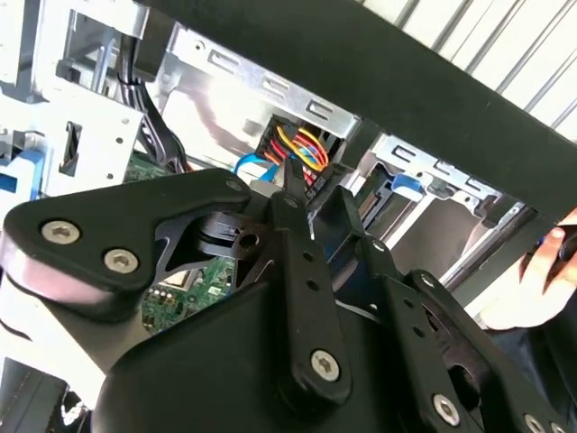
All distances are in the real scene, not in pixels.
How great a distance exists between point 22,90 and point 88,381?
13.7 cm

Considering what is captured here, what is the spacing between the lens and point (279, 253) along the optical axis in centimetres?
9.6

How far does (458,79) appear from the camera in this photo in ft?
0.48

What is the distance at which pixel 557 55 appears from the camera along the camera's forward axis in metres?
0.32

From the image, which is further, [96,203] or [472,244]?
[472,244]

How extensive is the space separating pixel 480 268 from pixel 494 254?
0.037ft

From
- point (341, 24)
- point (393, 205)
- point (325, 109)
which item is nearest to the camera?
point (341, 24)

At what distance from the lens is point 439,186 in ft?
0.65

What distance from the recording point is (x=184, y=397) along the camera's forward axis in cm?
5.7

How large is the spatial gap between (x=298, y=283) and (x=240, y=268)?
0.131 ft

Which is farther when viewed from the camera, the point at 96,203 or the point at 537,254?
the point at 537,254

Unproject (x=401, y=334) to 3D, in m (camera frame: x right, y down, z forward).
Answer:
(0.027, 0.029, 0.085)

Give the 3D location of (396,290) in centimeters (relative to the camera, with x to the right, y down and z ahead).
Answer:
(3.1, 2.2, 10.2)

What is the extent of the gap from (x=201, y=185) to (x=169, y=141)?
0.374 ft

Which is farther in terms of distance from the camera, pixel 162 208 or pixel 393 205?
pixel 393 205

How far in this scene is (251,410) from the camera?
0.06m

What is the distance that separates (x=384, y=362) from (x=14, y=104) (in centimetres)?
16.7

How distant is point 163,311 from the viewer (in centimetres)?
43.8

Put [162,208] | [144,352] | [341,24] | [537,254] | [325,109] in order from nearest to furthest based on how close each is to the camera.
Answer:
[144,352], [162,208], [341,24], [325,109], [537,254]

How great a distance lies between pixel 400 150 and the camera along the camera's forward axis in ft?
0.55

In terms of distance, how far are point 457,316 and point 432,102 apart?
89 mm

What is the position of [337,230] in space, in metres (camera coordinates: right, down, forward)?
(0.020, 0.007, 0.146)

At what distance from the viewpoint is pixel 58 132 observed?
0.16m
